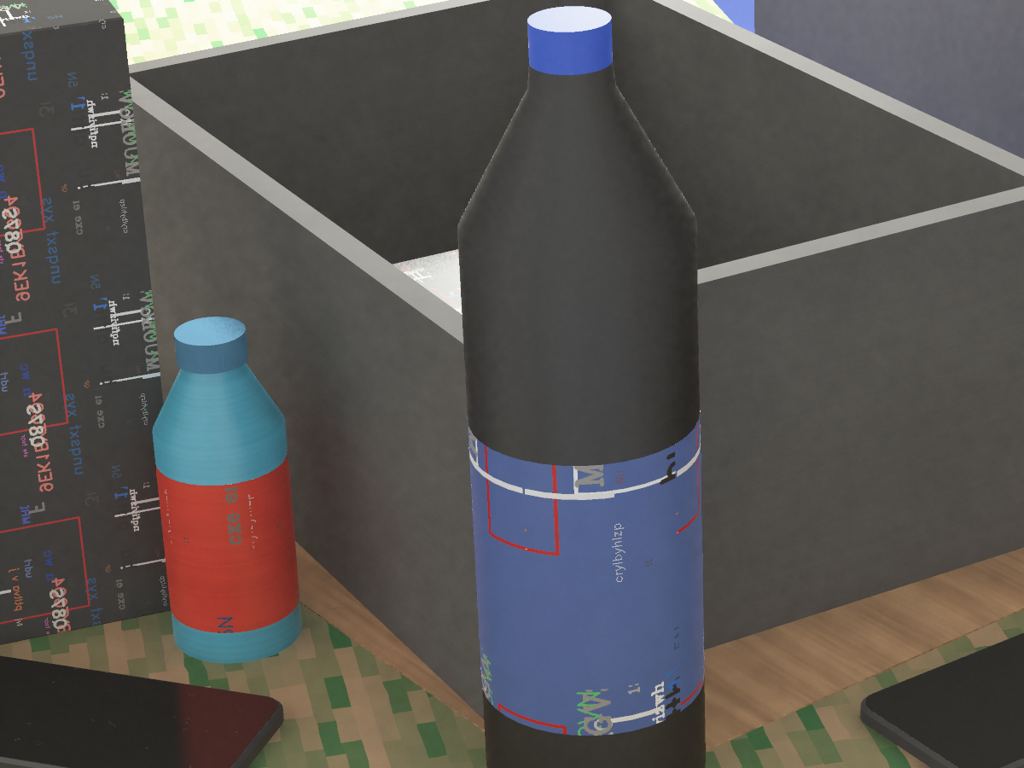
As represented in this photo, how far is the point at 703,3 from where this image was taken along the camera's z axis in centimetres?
206.9

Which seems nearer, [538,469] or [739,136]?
[538,469]

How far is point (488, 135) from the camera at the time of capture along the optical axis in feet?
5.113

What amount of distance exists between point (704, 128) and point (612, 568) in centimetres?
47.2

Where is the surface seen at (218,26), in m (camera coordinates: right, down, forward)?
(-0.209, -0.255, 2.071)

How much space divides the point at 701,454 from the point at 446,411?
116 millimetres

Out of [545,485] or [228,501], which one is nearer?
[545,485]

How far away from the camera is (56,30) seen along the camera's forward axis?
1173 mm

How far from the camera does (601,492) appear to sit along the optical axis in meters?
1.065

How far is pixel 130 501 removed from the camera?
49.86 inches

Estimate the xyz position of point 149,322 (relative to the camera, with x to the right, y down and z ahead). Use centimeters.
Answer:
(-15.4, -2.6, 123.7)

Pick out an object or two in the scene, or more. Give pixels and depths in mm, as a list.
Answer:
- bottle (584,424): 1053 mm

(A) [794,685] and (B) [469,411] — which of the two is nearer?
(B) [469,411]

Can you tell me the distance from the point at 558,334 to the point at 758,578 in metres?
0.244

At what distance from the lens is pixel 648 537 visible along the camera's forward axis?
1.079m

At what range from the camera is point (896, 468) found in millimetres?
1258

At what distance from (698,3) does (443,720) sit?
3.199 ft

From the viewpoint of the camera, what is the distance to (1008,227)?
4.068 feet
